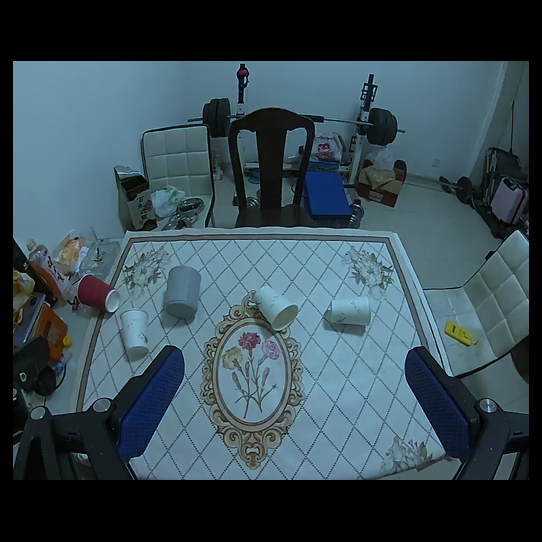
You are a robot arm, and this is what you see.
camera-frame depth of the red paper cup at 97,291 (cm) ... 58.5
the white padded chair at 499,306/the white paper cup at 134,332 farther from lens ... white padded chair
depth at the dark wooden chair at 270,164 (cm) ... 129.0
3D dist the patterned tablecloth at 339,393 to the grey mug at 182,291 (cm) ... 40.9
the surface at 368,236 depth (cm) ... 81.7
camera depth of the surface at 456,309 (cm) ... 97.6
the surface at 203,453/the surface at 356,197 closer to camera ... surface at 203,453
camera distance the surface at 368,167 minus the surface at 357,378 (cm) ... 157.0
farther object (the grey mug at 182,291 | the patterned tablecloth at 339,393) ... grey mug
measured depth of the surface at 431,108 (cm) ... 188.9
